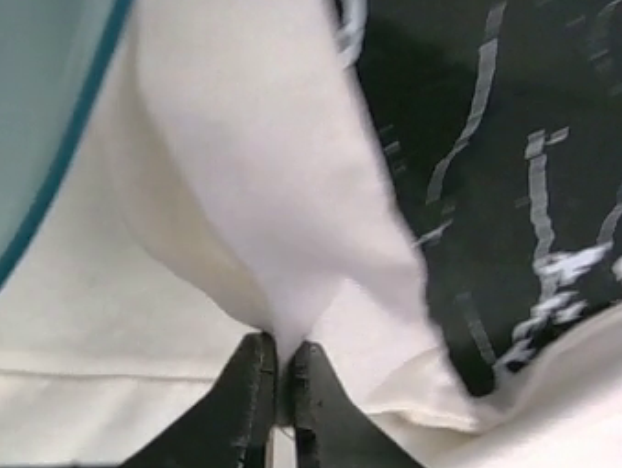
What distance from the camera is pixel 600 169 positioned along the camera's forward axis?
21.9 centimetres

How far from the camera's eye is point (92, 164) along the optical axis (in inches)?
6.03

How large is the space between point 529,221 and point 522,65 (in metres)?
0.046

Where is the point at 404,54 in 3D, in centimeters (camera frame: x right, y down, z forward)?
(2.3, -4.5, 18.1)

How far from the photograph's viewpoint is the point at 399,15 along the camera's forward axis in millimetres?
178

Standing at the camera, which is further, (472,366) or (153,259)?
(472,366)

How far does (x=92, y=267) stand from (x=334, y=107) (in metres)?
0.067

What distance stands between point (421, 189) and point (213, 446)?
12.2 centimetres

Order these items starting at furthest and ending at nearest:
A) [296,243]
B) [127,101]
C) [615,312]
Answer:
[615,312]
[296,243]
[127,101]

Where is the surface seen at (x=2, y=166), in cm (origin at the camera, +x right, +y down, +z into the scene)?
(-3.6, -0.8, 8.2)

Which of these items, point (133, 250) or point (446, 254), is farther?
point (446, 254)

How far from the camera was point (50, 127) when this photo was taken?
0.083m

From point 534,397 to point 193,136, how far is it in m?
0.131

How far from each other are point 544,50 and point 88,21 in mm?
149

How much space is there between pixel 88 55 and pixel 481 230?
14.7cm

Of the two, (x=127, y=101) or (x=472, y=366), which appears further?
(x=472, y=366)

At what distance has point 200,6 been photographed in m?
0.150

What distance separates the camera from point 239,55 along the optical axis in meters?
0.157

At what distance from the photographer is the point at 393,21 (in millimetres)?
178

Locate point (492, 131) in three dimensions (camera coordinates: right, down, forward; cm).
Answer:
(5.0, -2.8, 19.9)

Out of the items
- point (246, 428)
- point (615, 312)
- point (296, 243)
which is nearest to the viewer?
point (246, 428)

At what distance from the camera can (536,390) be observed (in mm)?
217

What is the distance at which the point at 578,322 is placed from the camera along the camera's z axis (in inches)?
9.21
